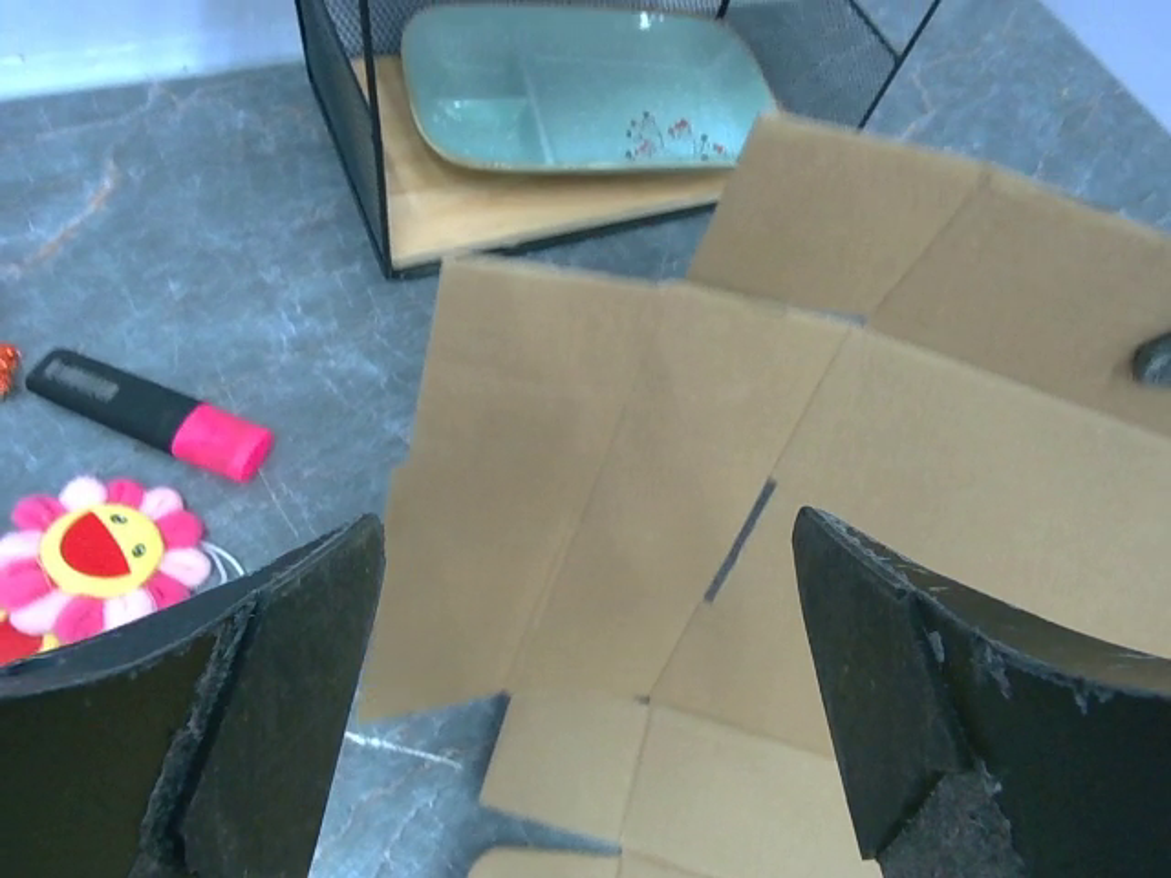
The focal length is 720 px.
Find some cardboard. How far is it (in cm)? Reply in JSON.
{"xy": [628, 438], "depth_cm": 22.6}
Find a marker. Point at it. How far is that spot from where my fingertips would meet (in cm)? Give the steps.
Where the fingertips would meet: at (588, 530), depth ~ 14.9 cm
Marker: at (128, 403), depth ~ 30.8 cm
Forward = object depth - fingertip depth = 30.8 - 14.9 = 15.9 cm
Right of the fingertips ~ -20.1 cm
Down from the fingertips ~ -3.5 cm
Distance = sqrt(forward**2 + right**2 + down**2) = sqrt(15.9**2 + (-20.1)**2 + (-3.5)**2) = 25.9 cm
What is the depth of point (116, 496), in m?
0.289
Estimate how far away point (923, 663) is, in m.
0.091
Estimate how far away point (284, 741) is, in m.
0.103
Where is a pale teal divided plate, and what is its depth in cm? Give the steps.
Pixel: (555, 90)
Edges: (407, 84), (773, 97)
Size in pixels = sqrt((773 - 407)**2 + (97 - 84)**2) = 366 px
Actual size ~ 21.8 cm
Depth = focal length * actual size / size in pixels = 720 * 21.8 / 366 = 42.9 cm
